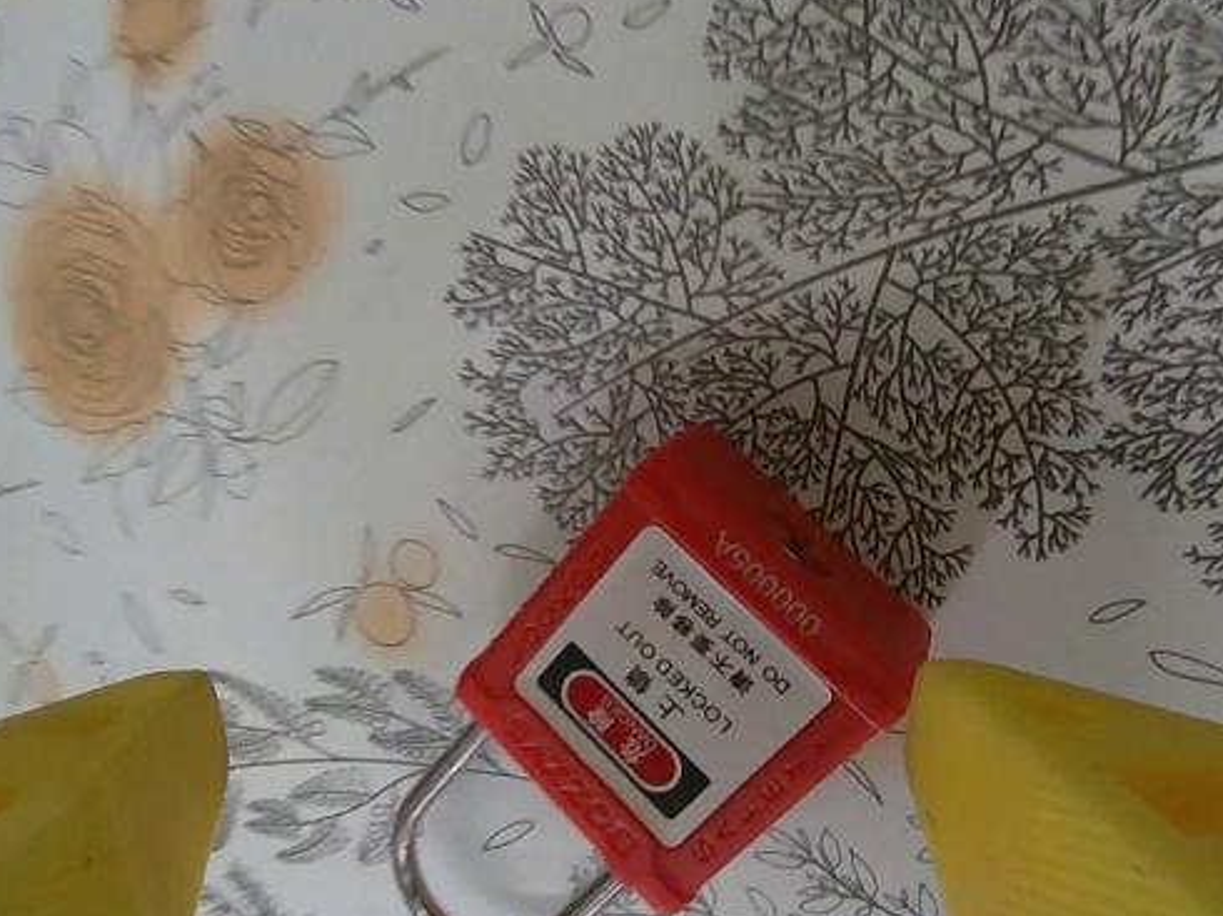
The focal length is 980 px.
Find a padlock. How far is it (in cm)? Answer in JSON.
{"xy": [710, 652], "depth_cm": 11.0}
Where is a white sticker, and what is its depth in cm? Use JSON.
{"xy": [665, 685], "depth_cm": 11.3}
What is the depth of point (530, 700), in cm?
12.1
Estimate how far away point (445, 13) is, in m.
0.138
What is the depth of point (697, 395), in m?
0.129
